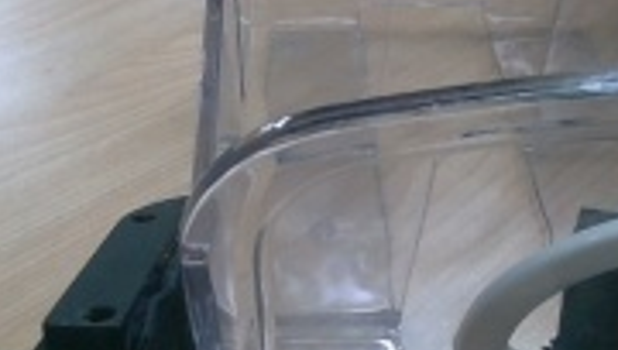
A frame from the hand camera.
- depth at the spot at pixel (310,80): 29.7 centimetres
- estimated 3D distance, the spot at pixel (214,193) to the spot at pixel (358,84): 21.4 centimetres
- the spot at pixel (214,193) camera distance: 8.8 centimetres
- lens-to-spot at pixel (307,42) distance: 31.6 centimetres
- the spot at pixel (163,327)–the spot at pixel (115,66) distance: 24.5 centimetres
